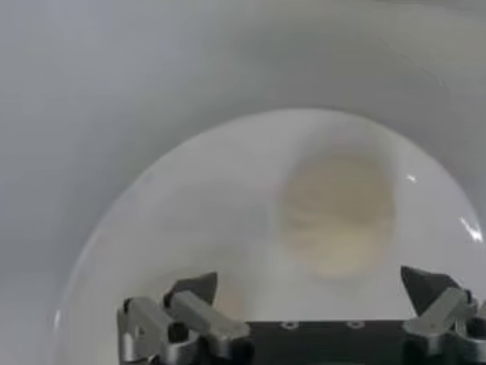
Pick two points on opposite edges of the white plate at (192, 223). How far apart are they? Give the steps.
Real size ≈ 27.0 cm
Opposite edges: (60, 312), (449, 177)
Apparent size = √((449 − 60)² + (312 − 177)²) = 412 px
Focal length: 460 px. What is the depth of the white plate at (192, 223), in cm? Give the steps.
Distance from the camera = focal length × real size ÷ apparent size = 460 × 27.0 ÷ 412 = 30.1 cm
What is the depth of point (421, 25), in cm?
35.2
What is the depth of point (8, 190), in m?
0.266
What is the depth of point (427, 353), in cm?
15.1
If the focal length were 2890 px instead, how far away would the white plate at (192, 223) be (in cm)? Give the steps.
Distance from the camera = focal length × real size ÷ apparent size = 2890 × 27.0 ÷ 412 = 189.4 cm
